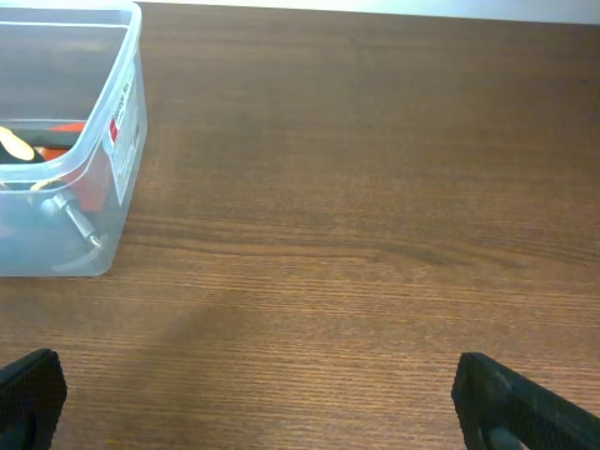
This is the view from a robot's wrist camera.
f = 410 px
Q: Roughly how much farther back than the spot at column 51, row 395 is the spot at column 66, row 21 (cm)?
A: ~18.9 cm
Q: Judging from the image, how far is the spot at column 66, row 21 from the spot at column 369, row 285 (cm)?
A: ~28.2 cm
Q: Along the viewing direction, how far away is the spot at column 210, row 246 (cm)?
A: ~27.0 cm
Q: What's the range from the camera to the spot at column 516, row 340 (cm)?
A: ~25.2 cm
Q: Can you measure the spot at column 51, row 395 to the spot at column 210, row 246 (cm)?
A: ~18.6 cm
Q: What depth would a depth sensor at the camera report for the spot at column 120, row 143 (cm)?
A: ~23.8 cm
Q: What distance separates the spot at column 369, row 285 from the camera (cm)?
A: ~26.5 cm
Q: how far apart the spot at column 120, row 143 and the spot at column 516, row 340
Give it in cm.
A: ~26.5 cm
